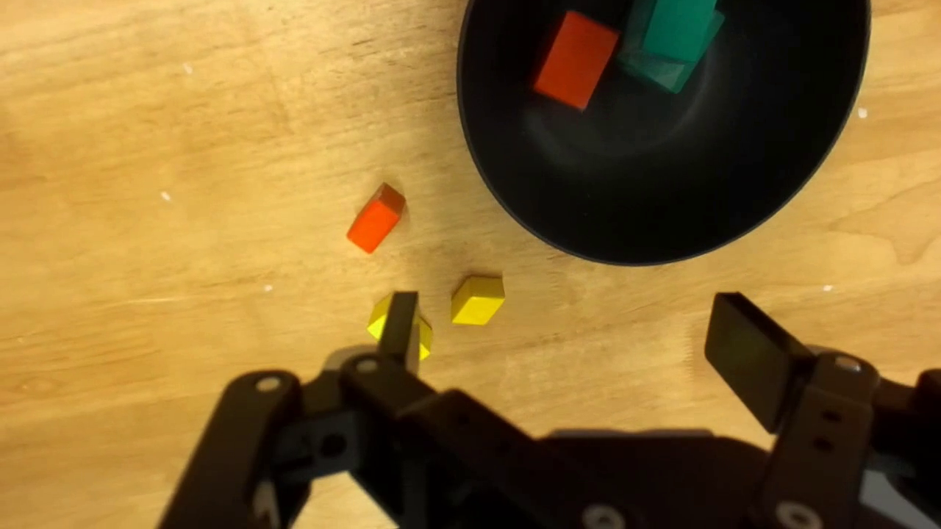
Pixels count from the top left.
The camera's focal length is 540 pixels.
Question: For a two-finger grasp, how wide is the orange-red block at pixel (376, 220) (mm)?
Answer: Looks like 19 mm.

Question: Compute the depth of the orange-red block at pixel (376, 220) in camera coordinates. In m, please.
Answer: Maybe 0.281 m.

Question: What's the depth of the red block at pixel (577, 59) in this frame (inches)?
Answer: That's 9.6 in.

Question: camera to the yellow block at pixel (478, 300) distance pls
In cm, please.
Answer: Looks like 30.7 cm.

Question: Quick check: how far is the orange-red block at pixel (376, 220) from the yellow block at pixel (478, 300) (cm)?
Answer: Roughly 7.4 cm.

